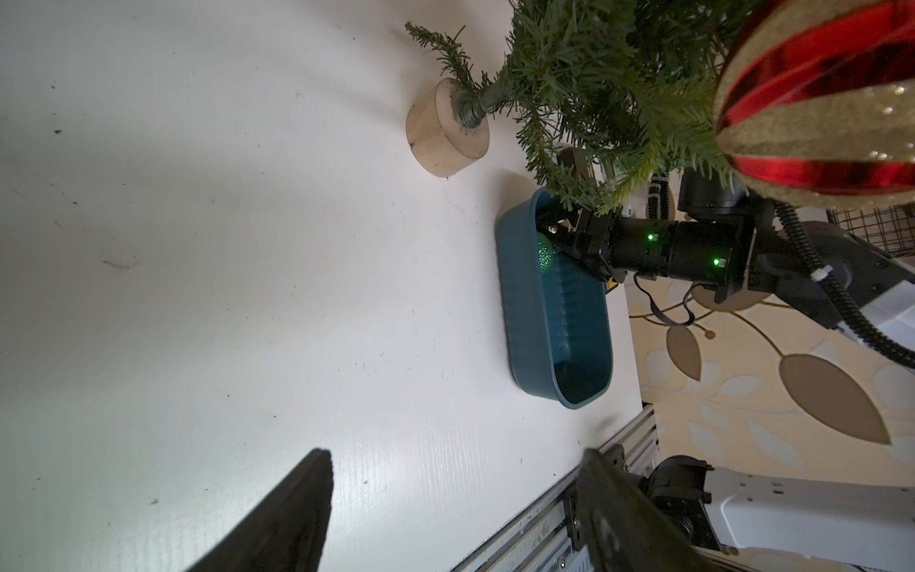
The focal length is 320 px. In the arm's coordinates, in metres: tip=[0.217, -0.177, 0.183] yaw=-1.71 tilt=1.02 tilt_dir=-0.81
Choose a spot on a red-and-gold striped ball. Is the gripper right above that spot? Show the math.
Red-and-gold striped ball: at (818, 98)
Going straight down, the gripper lands at: (274, 417)
Gap right in the picture ≈ 0.048 m
Gap up in the picture ≈ 0.094 m
Picture right, in the arm's axes = (cos(yaw), sin(yaw)) = (cos(-1.71), sin(-1.71)) = (-0.139, -0.990)
Picture up, in the arm's axes = (-sin(yaw), cos(yaw)) = (0.990, -0.139)
Move = gap right · picture right + gap up · picture up = 0.048 · (-0.139, -0.990) + 0.094 · (0.990, -0.139) = (0.086, -0.061) m
Target = tip + move = (0.217, -0.177) + (0.086, -0.061) = (0.303, -0.238) m
Length of the move = √(0.086² + (-0.061)²) = 0.105 m
Lined up (within 0.02 m)? 0.105 ≥ 0.02, so no
